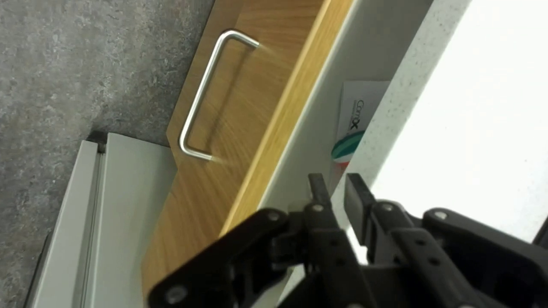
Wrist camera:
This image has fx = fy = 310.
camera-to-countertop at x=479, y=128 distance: 224 millimetres
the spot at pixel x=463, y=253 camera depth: 112 millimetres
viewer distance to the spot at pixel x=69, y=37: 824 millimetres
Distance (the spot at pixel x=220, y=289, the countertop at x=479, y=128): 218 millimetres
